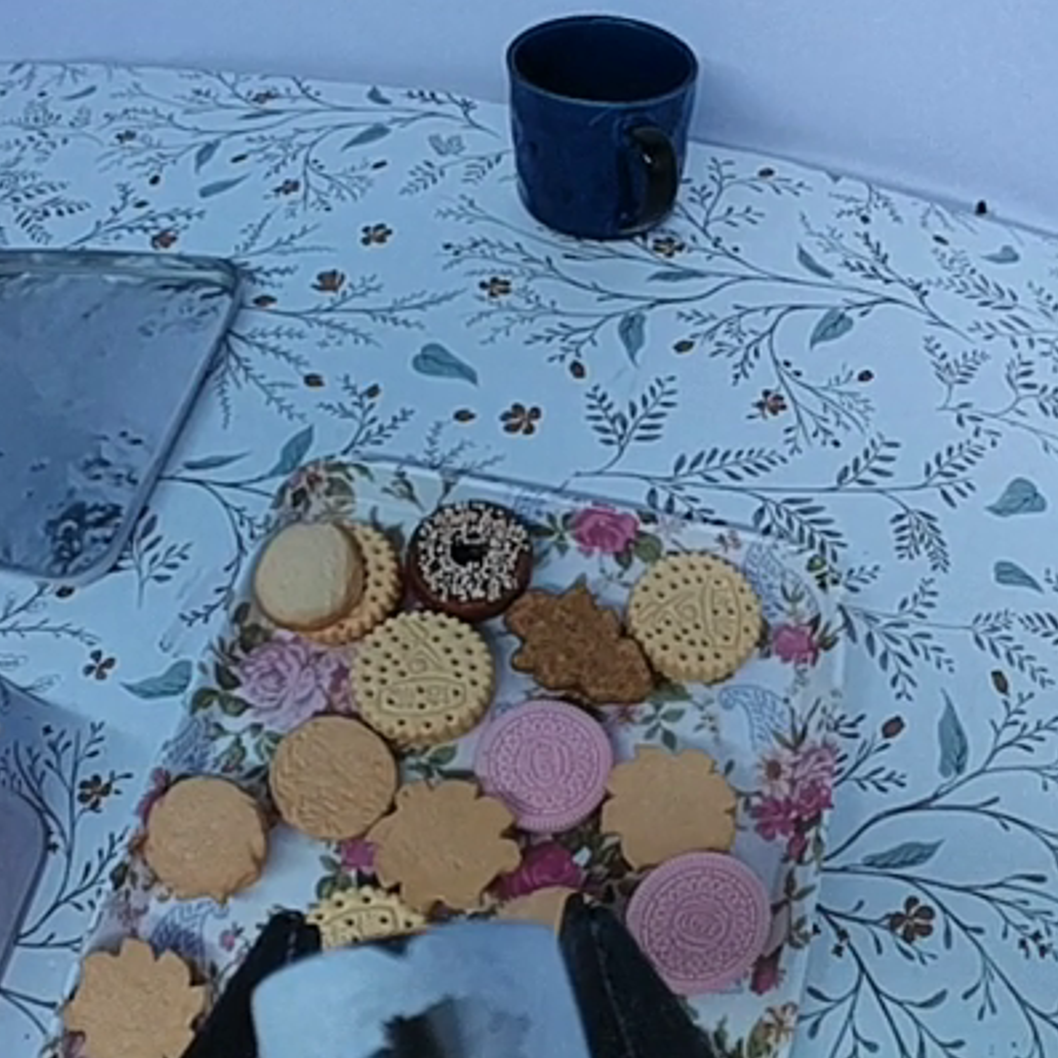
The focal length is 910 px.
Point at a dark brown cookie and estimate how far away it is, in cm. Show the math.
Position in the image: (576, 648)
Edge pixels: (519, 597), (632, 702)
Size in the image = √((632 − 519)² + (702 − 597)²) = 154 px
Real size ≈ 5.3 cm
Depth = focal length × real size ÷ size in the image = 910 × 5.3 ÷ 154 = 31.3 cm
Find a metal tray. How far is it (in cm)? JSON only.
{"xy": [9, 441], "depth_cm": 38.5}
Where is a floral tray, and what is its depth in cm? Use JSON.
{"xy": [766, 720], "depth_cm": 28.4}
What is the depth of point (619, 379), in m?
0.381
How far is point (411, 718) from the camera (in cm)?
28.5
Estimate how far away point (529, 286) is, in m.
0.418
